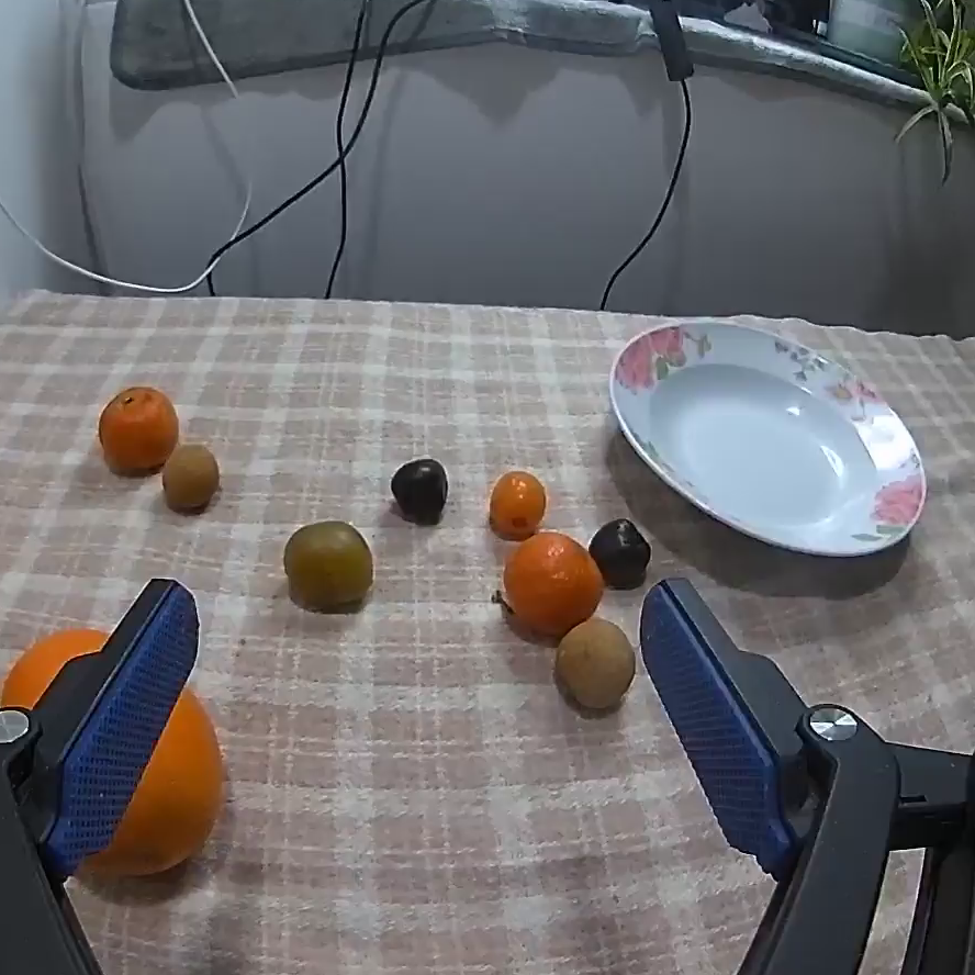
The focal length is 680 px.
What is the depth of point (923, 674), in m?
0.22
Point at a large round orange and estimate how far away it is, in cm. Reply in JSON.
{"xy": [181, 787], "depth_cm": 14.8}
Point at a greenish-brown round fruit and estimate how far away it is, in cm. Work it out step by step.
Position in the image: (329, 564)
Endpoints: (325, 521), (332, 614)
Apparent size = sqrt((332 - 325)^2 + (614 - 521)^2) = 93 px
Actual size ≈ 3.6 cm
Distance = focal length * actual size / apparent size = 680 * 3.6 / 93 = 26.3 cm
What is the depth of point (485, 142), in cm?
52.7
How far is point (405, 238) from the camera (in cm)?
57.9
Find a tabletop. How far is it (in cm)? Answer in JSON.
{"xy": [434, 831], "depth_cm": 18.0}
